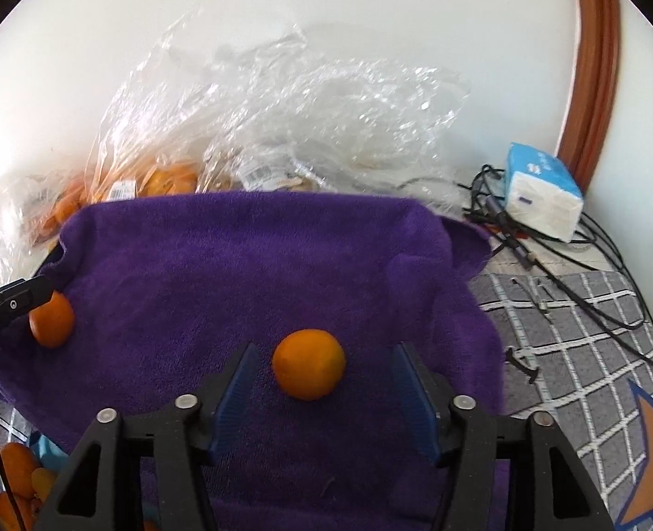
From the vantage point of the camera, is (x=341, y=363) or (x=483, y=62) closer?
(x=341, y=363)

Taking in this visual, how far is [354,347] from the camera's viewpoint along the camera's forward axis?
0.501 ft

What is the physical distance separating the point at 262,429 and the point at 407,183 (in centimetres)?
24.7

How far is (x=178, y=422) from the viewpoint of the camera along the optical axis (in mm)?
60

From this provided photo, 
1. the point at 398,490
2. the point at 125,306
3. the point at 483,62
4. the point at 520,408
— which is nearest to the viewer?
the point at 398,490

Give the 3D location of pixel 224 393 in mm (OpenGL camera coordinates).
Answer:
(-31, -38, -76)

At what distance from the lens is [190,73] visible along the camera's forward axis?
0.749 ft

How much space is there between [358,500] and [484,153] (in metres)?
0.424

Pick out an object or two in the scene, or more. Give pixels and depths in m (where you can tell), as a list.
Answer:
- blue-and-white tissue pack (541, 190): 0.218 m
- grey checked cloth (573, 342)
- towel (251, 259): 0.203 m

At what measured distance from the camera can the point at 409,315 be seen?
15.6cm

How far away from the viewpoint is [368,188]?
0.245 meters

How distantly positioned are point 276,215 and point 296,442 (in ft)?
0.516

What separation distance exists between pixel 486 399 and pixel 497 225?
18.8cm

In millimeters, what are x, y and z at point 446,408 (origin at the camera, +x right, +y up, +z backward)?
(35, -42, -71)

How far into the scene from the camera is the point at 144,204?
21.3cm

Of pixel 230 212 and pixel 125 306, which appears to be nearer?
pixel 125 306

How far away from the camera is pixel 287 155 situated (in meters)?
0.238

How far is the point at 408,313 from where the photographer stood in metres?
0.156
